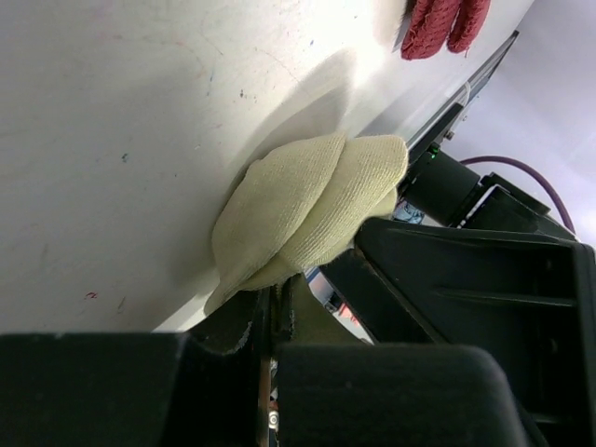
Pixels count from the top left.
Question: What distance is the point at (105, 325) from the camera at? Reply in plain English.
Answer: The point at (105, 325) lies at roughly 9.4 cm from the camera.

Question: The point at (443, 21) closer than 6 cm to the lens?
Answer: Nope

Question: What distance is there between the point at (298, 63) and the point at (373, 165)? Reply in plain English.
Answer: The actual distance between the point at (298, 63) and the point at (373, 165) is close to 3.2 cm.

Question: is the point at (373, 165) nearer to camera compared to the point at (503, 182)
Answer: Yep

Question: How far back from the lens is the point at (197, 34)? Reply in plain English.
Answer: Measured from the camera, the point at (197, 34) is 6.0 cm away.

Question: Which is closer to where the photo was taken from, the point at (298, 63) or the point at (298, 121)? Reply in plain English.
Answer: Of the point at (298, 63) and the point at (298, 121), nearest the camera position is the point at (298, 63).

Question: How far off is the point at (197, 34) from the point at (503, 182)? Reply in plain English.
Answer: The point at (503, 182) and the point at (197, 34) sit about 35.3 cm from each other.

Question: need distance the point at (298, 121) to the point at (443, 21)
Reply in plain English.
Answer: The Euclidean distance from the point at (298, 121) to the point at (443, 21) measures 5.9 cm.

